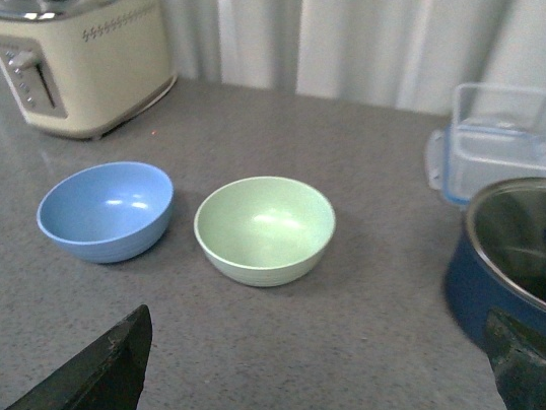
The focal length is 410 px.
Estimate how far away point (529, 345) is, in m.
0.084
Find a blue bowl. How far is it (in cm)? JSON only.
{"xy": [107, 213], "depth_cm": 46.7}
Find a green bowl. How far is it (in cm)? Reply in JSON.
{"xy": [262, 228], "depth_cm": 44.9}
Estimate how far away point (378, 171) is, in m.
0.553
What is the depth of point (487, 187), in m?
0.368
